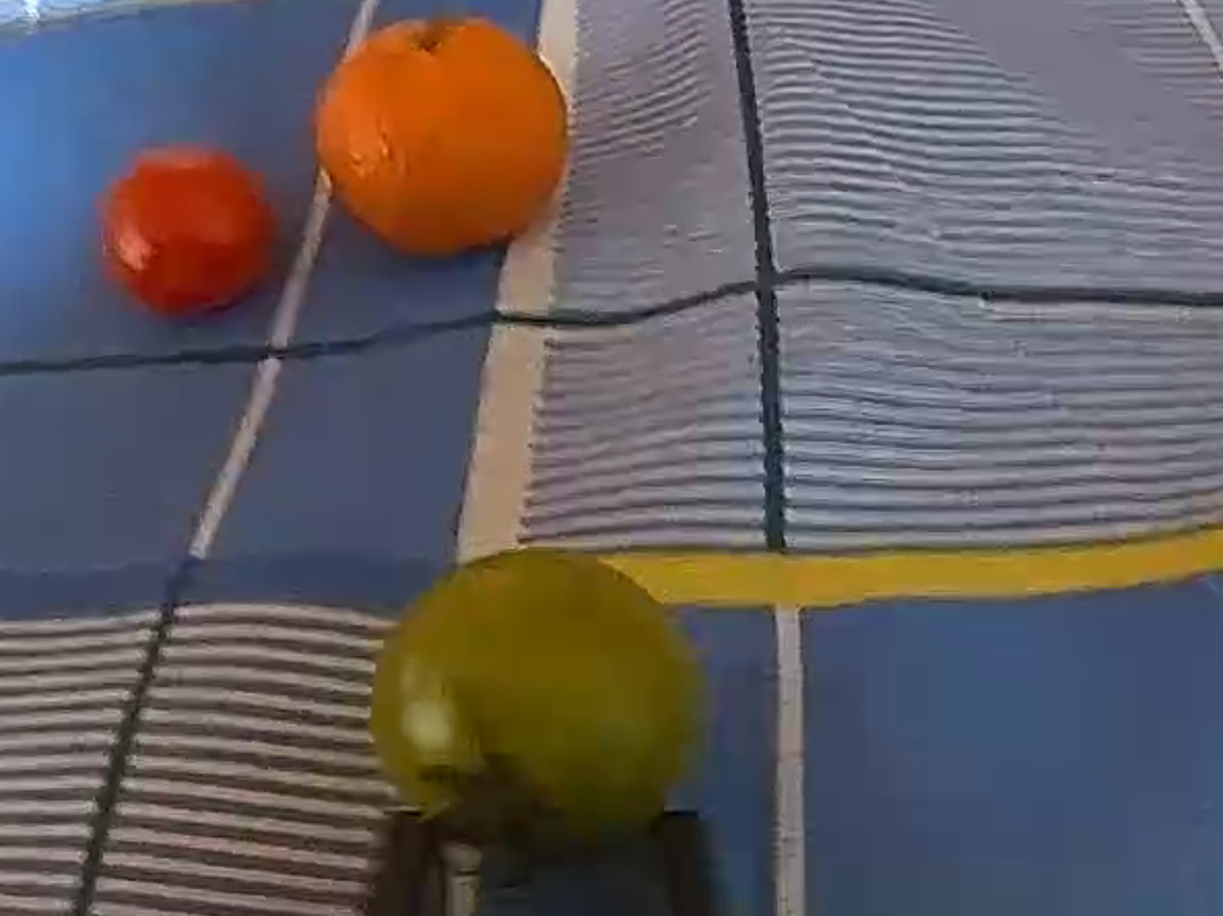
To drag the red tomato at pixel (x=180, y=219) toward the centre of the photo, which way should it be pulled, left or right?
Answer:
right
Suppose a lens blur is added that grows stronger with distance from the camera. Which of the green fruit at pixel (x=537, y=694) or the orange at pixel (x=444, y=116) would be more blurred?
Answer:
the orange
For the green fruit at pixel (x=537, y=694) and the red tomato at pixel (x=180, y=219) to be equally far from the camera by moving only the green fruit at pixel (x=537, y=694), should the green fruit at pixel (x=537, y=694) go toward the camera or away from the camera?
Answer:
away from the camera
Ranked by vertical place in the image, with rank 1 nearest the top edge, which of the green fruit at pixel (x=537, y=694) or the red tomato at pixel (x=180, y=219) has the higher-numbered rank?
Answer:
the green fruit
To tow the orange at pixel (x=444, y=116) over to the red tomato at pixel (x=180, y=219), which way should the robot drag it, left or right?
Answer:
left
